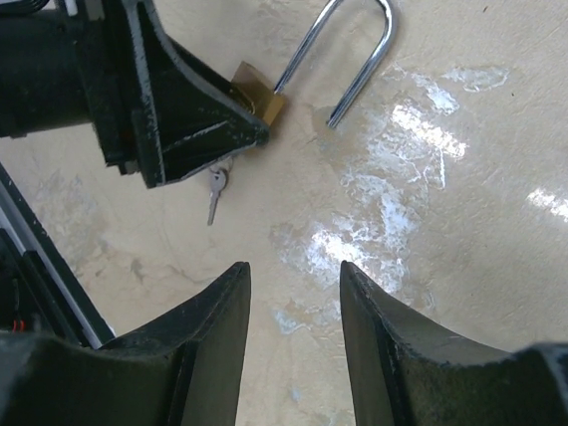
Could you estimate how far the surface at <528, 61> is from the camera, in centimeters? 19.3cm
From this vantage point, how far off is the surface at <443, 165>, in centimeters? 21.2cm
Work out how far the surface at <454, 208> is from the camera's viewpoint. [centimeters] 20.7cm
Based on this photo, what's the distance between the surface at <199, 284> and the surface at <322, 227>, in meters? 0.117m
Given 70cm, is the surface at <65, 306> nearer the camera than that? yes
